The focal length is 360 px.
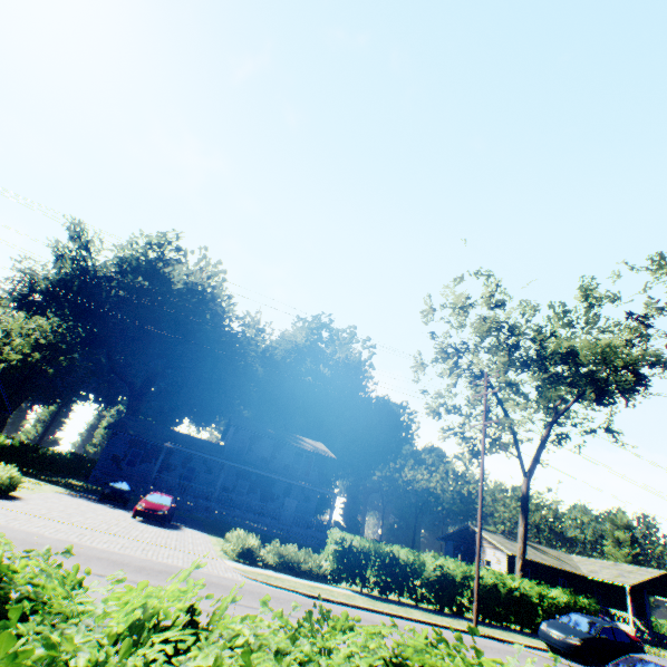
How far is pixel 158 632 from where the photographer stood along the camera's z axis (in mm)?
1708

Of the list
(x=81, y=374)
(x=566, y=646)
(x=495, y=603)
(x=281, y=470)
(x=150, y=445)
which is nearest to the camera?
(x=566, y=646)

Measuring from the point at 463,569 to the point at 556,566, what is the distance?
27.7m

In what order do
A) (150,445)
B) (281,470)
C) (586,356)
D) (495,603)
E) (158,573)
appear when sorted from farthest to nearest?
(281,470), (150,445), (586,356), (495,603), (158,573)

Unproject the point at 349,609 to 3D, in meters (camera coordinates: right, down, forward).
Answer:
(0.56, 9.84, 12.44)

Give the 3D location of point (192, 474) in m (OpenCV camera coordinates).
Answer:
(-13.14, 13.26, 32.72)

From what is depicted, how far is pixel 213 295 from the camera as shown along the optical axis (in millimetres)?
51223

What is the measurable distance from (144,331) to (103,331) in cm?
720

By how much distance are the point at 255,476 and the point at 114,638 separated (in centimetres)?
3635

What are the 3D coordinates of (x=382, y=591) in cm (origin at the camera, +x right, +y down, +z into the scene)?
(231, 1244, 1684)

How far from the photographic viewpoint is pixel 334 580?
16.2 m

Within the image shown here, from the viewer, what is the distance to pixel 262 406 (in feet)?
207

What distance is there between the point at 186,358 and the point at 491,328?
1470 inches

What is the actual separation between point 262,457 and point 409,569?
20720 millimetres

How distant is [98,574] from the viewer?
8347 millimetres

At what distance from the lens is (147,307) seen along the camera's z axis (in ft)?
144

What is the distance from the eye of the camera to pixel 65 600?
1655 millimetres

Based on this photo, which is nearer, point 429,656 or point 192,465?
point 429,656

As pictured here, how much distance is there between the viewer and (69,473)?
151 feet

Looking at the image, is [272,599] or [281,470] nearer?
[272,599]

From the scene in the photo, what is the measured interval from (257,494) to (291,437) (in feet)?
23.3

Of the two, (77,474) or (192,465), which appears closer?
(192,465)

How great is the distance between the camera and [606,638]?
48.5ft
